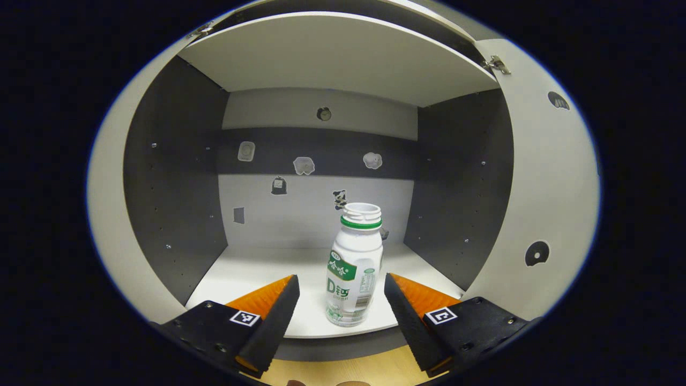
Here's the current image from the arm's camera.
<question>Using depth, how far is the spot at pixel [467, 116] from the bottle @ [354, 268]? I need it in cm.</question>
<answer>35.3</answer>
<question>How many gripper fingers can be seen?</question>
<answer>There are two gripper fingers.</answer>
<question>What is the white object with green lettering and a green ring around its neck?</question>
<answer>It is a bottle with no cap on.</answer>
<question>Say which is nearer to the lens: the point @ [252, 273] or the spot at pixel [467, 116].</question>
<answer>spot at pixel [467, 116]</answer>
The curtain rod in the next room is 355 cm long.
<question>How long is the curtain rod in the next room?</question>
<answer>355 cm</answer>
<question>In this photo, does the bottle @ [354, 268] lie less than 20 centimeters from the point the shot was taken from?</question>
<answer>yes</answer>
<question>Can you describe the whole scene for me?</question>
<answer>A wide-angle view looks into an open cabinet with dark side panels and small stickers on its back wall. A white and green container stands inside, between the two black and orange fingers of a gripper. Below the cabinet there is a light wood-coloured surface.</answer>
